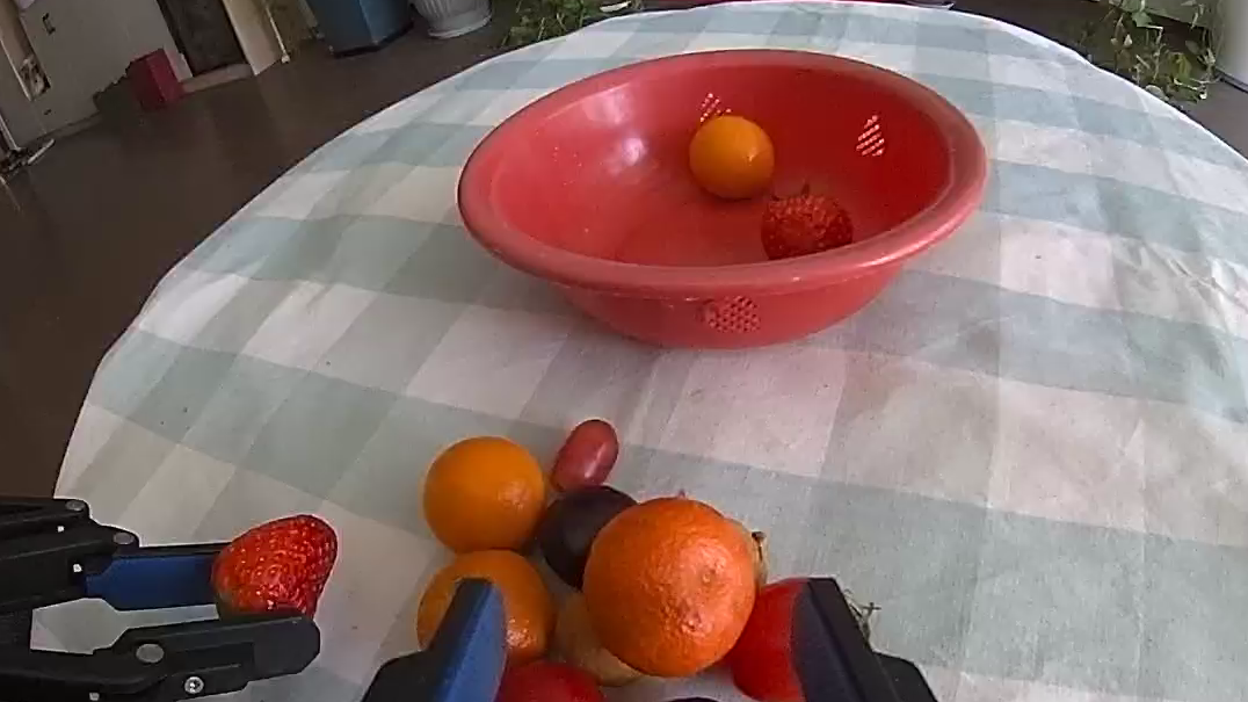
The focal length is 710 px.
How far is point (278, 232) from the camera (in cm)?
37.9
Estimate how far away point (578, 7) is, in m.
1.853
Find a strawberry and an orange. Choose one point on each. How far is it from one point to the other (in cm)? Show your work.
Strawberry: at (276, 564), depth ≈ 16.7 cm
Orange: at (669, 580), depth ≈ 14.4 cm
Gap across the image ≈ 10.2 cm
Depth gap = 16.7 − 14.4 = 2.3 cm
Total distance = √(gap across the image² + depth gap²) = √(10.2² + 2.3²) = 10.5 cm
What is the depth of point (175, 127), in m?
2.378
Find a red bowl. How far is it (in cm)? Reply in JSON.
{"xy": [579, 187], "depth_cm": 30.5}
